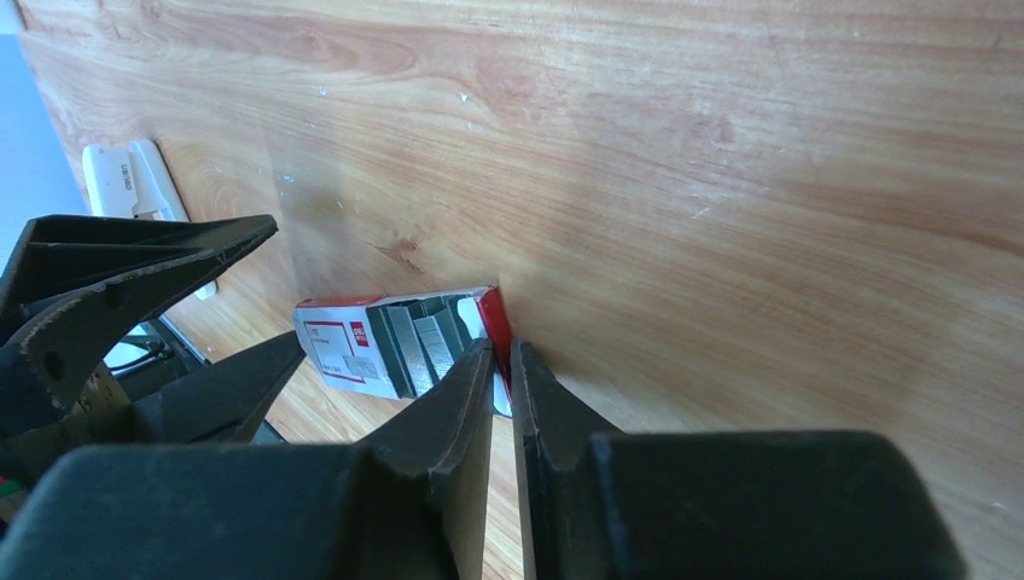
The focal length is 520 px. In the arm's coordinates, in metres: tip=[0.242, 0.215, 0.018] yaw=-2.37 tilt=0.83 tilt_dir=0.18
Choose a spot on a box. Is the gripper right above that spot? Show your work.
Box: at (382, 343)
Where the gripper would land: (506, 337)
Error right in the picture ≈ -0.051 m
Error up in the picture ≈ -0.018 m
Picture right, in the arm's axes = (cos(yaw), sin(yaw)) = (cos(-2.37), sin(-2.37)) = (-0.717, -0.697)
Picture up, in the arm's axes = (-sin(yaw), cos(yaw)) = (0.697, -0.717)
Move = error right × picture right + error up × picture up = -0.051 × (-0.717, -0.697) + (-0.018) × (0.697, -0.717) = (0.024, 0.048) m
New position = tip + move = (0.242, 0.215) + (0.024, 0.048) = (0.266, 0.263) m
Length of the move = √(0.024² + 0.048²) = 0.054 m
Lined up (within 0.02 m)? 0.054 ≥ 0.02, so no
